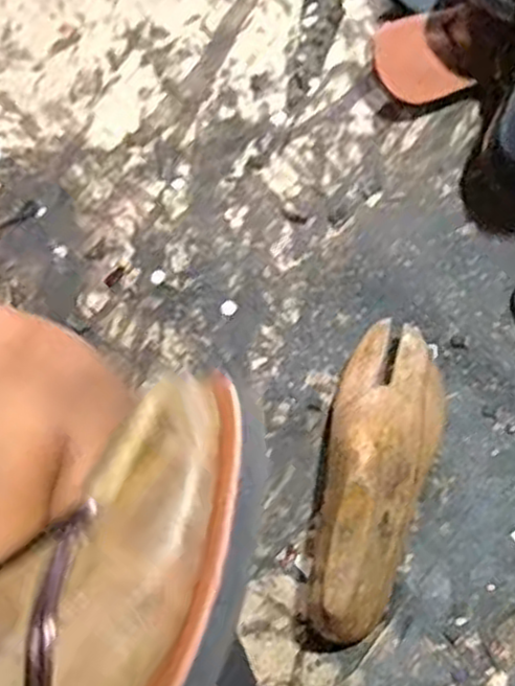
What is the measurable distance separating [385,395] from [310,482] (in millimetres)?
92

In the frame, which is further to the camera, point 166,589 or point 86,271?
point 86,271

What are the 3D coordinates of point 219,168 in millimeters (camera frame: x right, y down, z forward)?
(-29, -146, 707)

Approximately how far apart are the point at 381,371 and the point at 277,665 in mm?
234

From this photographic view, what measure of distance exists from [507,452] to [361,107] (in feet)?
1.106

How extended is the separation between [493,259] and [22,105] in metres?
0.437

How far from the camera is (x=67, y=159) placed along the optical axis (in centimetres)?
73.4

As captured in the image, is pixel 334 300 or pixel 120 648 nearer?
pixel 120 648

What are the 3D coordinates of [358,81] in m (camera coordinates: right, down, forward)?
(0.095, -0.232, 0.730)

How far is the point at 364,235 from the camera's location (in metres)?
0.667

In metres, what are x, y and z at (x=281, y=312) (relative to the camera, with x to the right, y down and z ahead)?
(0.022, -0.023, 0.650)

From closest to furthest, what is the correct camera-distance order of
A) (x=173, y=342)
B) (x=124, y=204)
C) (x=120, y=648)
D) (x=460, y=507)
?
(x=120, y=648)
(x=460, y=507)
(x=173, y=342)
(x=124, y=204)

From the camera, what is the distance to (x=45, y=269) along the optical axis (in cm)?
68.8

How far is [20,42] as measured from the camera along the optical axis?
79.0 centimetres

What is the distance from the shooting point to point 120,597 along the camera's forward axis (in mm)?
208

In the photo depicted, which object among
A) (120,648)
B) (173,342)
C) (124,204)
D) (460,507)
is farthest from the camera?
(124,204)

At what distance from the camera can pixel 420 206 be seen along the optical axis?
0.675 metres

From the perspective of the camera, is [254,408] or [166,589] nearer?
[166,589]

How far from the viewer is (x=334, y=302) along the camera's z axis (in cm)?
64.8

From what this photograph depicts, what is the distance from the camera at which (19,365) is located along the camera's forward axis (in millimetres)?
423

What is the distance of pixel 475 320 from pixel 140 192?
307mm

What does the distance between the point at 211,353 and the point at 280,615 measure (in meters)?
0.216

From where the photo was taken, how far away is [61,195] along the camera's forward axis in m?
0.721
